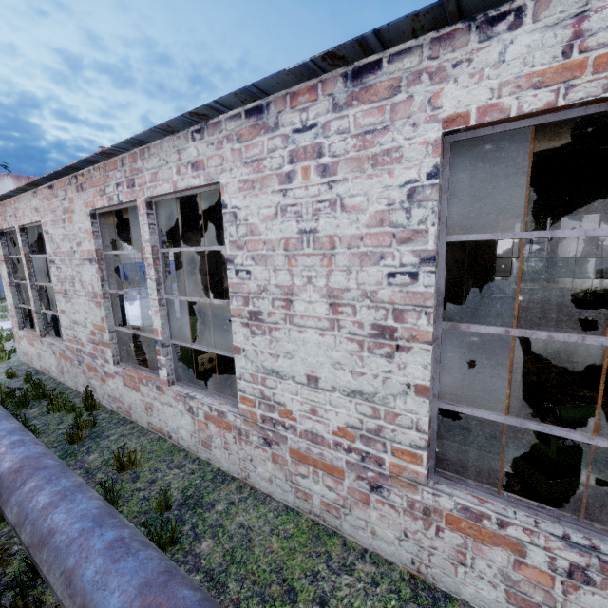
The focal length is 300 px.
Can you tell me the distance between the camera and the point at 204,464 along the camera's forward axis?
498 cm

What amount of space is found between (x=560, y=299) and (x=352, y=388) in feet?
37.0

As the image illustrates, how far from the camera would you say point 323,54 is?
2.53m

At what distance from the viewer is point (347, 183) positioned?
9.46ft

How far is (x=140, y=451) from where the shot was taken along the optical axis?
5355 mm

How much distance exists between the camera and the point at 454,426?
5.48 metres

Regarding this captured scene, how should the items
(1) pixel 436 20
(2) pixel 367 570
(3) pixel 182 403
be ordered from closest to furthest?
(1) pixel 436 20
(2) pixel 367 570
(3) pixel 182 403

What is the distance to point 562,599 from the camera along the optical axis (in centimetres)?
248

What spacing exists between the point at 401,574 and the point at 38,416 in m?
7.67

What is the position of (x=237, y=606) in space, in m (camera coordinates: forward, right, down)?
(2.98, -0.65, 2.96)

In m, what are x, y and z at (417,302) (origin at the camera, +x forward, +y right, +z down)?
(2.71, 1.01, -0.01)

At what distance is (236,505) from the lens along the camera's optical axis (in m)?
4.15

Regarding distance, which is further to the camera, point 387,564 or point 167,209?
point 167,209

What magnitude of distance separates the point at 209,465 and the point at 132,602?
3.18 metres

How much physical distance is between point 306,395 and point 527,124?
3.19 metres

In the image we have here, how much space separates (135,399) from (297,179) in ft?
18.0

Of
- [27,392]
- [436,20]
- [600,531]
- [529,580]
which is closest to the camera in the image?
[436,20]

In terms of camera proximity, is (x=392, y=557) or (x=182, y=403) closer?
(x=392, y=557)

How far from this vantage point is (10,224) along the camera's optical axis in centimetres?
852

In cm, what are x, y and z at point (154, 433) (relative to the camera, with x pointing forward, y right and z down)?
(587, -289, 250)

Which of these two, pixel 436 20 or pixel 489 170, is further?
pixel 489 170

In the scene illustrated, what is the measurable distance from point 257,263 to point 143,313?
16568mm

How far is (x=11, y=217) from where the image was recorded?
837 cm
